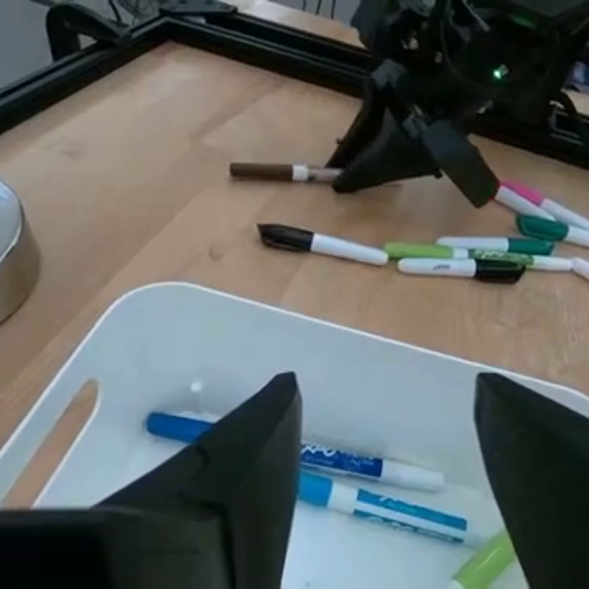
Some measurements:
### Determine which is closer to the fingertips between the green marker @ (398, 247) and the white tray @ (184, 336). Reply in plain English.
closer: the white tray

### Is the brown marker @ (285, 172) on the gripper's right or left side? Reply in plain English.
Left for the brown marker @ (285, 172).

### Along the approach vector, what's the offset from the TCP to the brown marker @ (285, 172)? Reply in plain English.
0.312 m forward.

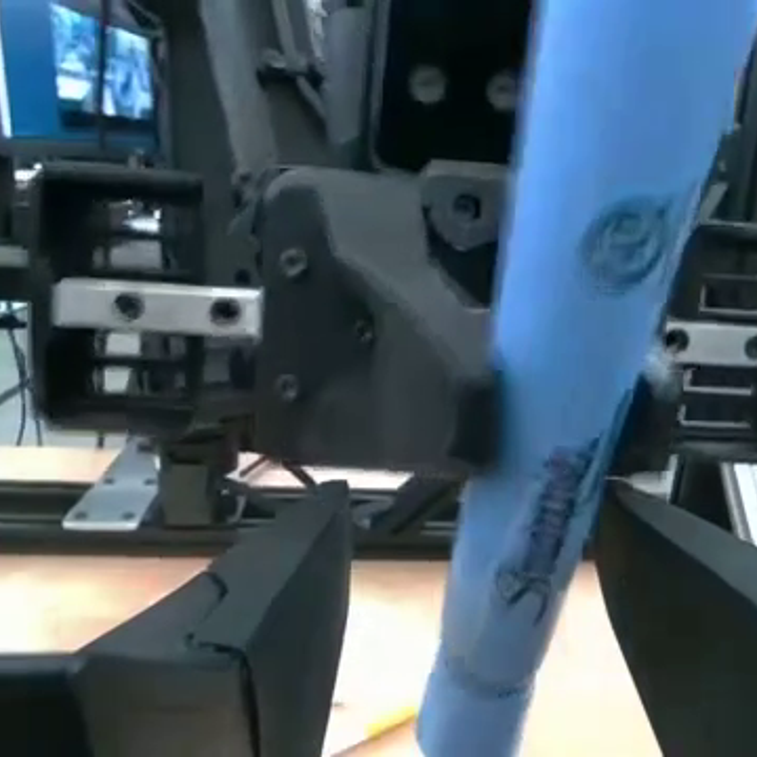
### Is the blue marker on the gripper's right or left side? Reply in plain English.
Right for the blue marker.

